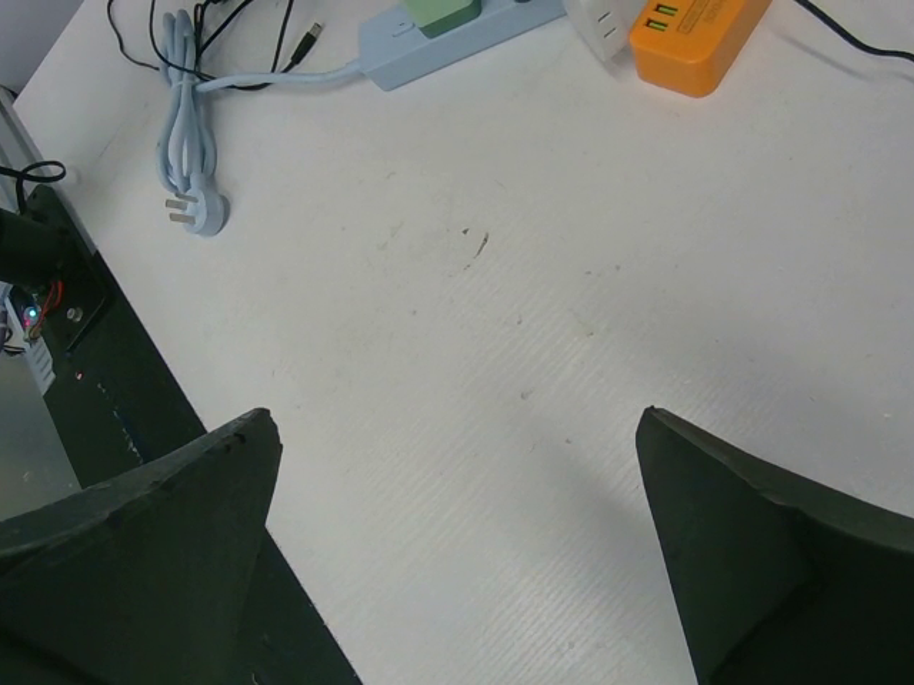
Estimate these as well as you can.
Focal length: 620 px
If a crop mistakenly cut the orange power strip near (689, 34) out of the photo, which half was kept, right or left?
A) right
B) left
B) left

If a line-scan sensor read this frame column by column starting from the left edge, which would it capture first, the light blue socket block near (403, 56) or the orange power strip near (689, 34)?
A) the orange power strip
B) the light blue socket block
B) the light blue socket block

